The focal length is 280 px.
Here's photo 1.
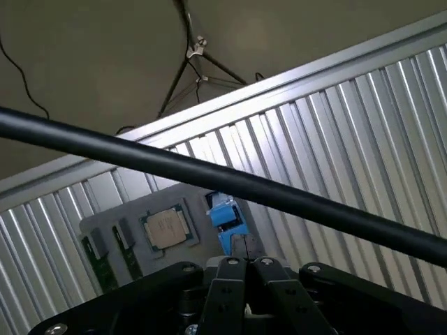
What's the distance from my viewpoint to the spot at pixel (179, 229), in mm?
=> 326 mm
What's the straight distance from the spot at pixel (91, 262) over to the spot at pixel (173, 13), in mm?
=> 1147 mm
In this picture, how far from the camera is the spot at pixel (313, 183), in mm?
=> 347 mm
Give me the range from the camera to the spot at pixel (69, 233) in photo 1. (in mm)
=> 346 mm
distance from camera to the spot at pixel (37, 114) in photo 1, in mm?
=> 1160 mm
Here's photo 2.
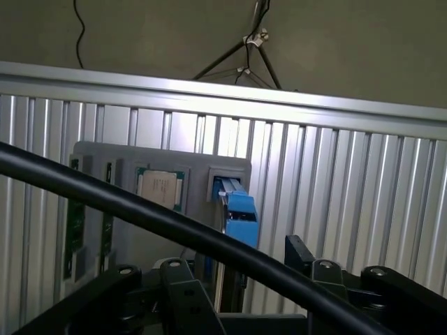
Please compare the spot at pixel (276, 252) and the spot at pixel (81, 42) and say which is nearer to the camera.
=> the spot at pixel (276, 252)
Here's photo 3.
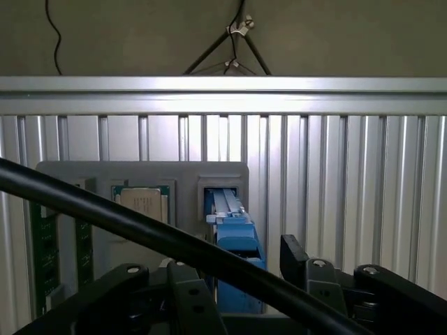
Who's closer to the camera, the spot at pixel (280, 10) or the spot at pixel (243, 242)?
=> the spot at pixel (243, 242)
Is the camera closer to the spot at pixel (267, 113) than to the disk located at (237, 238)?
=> no
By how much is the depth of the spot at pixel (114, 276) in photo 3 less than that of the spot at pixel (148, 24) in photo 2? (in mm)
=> 1023 mm
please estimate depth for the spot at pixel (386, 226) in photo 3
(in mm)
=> 285 mm
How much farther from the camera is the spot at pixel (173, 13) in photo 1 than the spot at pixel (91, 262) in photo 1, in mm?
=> 844 mm
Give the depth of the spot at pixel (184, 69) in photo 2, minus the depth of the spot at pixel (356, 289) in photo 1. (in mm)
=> 1032 mm
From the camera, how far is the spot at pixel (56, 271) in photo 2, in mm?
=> 333 mm
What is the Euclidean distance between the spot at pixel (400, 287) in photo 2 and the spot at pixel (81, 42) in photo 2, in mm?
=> 1331 mm
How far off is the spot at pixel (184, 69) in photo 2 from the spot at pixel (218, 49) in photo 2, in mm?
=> 164 mm
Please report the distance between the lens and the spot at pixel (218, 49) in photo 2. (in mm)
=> 1126 mm
